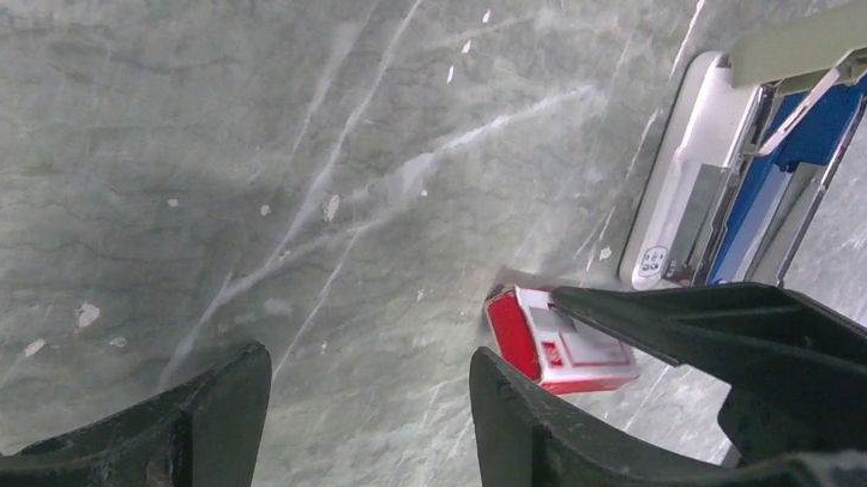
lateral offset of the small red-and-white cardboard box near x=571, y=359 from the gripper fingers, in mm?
right 73 mm
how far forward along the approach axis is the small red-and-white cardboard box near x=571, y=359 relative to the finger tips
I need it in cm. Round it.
2 cm
